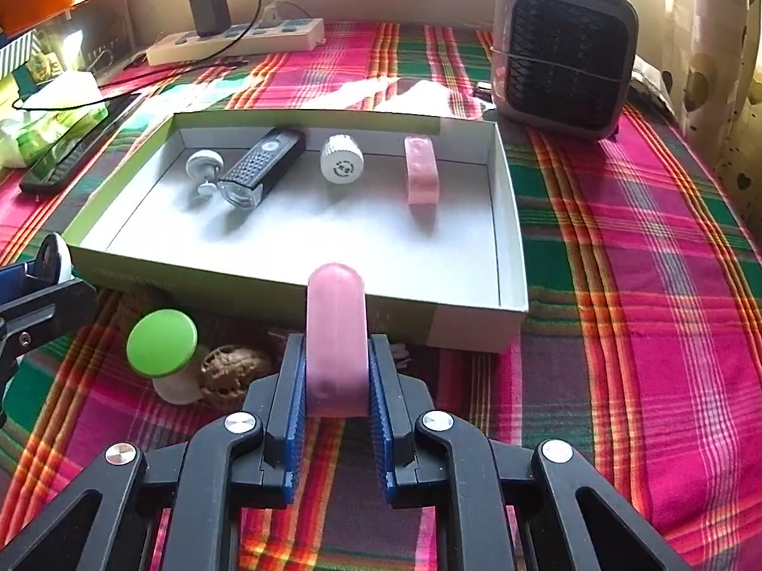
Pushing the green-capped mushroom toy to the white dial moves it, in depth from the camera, farther
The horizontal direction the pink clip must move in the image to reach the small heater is right.
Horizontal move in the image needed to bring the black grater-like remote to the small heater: right.
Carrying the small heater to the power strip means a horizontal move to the left in the frame.
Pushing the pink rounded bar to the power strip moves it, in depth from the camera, farther
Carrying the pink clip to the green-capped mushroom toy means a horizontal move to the left in the frame.
